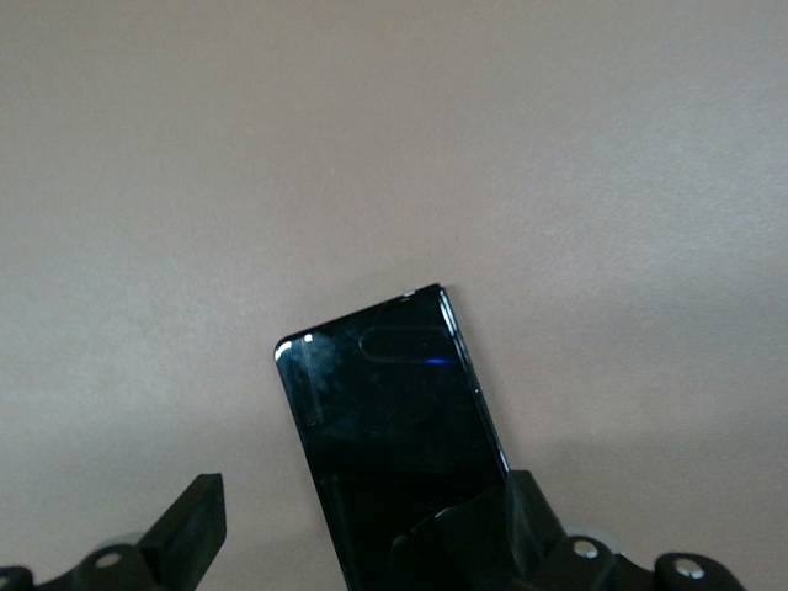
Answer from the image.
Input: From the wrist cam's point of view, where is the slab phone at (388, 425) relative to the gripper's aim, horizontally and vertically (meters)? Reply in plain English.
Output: Translate 0.007 m right and 0.014 m up.
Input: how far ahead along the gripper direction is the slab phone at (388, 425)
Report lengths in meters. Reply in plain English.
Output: Estimated 0.015 m.
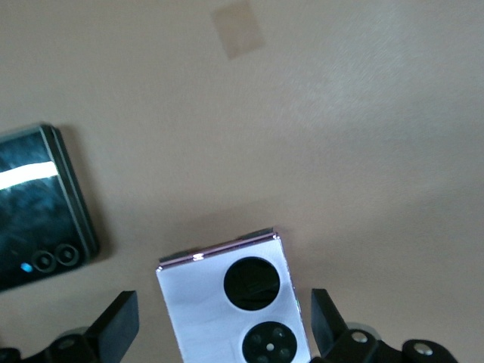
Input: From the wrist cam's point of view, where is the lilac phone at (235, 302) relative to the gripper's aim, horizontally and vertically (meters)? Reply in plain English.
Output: Translate 0.005 m right and 0.005 m down.
